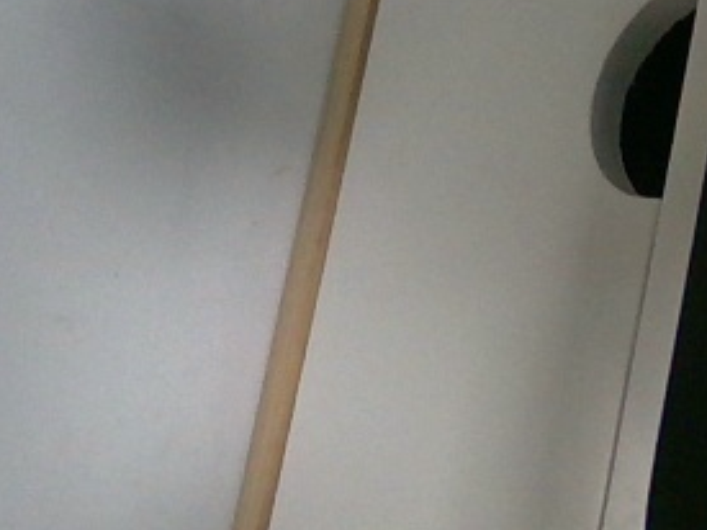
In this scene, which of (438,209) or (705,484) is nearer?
(705,484)

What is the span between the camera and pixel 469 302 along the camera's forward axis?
8.24 inches

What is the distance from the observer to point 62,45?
9.73 inches

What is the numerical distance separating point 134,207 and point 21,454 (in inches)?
2.54

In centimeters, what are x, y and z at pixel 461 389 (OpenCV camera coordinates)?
(2.2, 2.5, 20.2)

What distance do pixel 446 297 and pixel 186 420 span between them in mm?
82

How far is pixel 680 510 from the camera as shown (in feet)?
0.36

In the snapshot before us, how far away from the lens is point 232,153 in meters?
0.27

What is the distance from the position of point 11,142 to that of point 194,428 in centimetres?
8.0

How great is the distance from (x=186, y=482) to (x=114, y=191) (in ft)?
0.24

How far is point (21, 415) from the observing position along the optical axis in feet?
0.77

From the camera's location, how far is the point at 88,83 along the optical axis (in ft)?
0.82

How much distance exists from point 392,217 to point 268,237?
45mm

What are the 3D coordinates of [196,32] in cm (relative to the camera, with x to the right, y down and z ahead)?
(-3.9, -5.8, 26.7)

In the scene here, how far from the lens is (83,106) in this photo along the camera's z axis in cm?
24.9

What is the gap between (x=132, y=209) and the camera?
0.25 m

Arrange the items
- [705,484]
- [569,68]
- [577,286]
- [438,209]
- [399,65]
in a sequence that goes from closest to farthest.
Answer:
[705,484], [577,286], [569,68], [438,209], [399,65]

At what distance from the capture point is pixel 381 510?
0.699 ft

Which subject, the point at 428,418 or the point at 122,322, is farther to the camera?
the point at 122,322

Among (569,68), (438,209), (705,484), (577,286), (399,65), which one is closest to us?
(705,484)

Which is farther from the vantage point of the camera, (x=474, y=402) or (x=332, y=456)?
(x=332, y=456)

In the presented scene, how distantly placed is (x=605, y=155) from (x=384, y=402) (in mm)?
72

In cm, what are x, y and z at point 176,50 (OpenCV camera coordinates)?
(-4.4, -5.2, 26.3)
